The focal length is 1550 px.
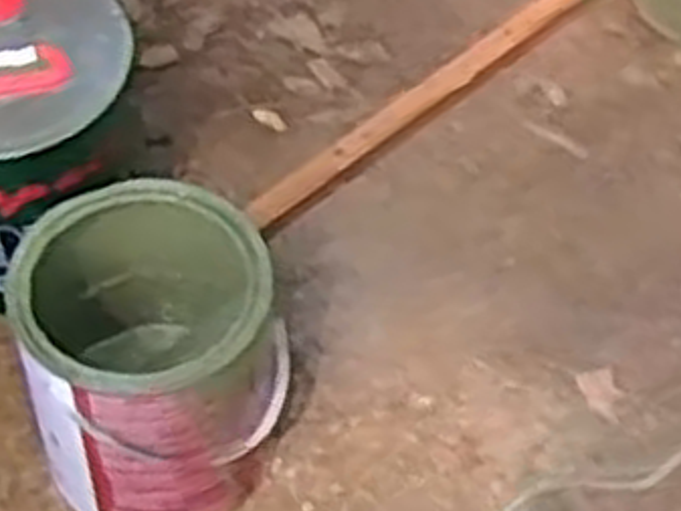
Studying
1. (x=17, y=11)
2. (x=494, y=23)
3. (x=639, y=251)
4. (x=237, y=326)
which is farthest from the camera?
(x=494, y=23)

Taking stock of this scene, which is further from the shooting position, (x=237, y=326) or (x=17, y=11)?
(x=17, y=11)

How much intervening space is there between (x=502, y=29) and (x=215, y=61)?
9.77 inches

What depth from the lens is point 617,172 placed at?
4.184ft

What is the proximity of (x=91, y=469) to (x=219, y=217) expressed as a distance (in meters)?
0.187

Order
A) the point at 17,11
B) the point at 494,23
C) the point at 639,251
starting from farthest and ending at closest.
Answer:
the point at 494,23, the point at 639,251, the point at 17,11

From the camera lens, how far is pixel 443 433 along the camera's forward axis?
44.34 inches

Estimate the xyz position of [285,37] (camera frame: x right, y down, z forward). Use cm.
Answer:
(-4.8, -19.1, 135.9)

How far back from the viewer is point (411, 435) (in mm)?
1128

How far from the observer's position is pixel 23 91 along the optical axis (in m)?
1.062

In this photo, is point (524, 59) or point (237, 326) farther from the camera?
point (524, 59)

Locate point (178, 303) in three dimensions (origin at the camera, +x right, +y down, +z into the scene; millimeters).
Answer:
(-116, 35, 1111)

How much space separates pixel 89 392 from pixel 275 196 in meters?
0.343

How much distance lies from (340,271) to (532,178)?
0.605 feet

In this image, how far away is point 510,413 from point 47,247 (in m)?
0.358

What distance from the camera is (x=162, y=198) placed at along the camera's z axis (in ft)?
3.349

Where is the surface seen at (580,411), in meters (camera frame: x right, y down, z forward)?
(0.173, 0.112, 1.129)

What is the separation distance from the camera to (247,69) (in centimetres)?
133.5

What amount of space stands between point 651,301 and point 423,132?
0.771 feet

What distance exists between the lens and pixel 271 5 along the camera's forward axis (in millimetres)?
1379

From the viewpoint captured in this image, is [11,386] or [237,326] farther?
[11,386]

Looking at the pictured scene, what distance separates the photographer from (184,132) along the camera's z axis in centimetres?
127.9

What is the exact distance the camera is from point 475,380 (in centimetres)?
113.8
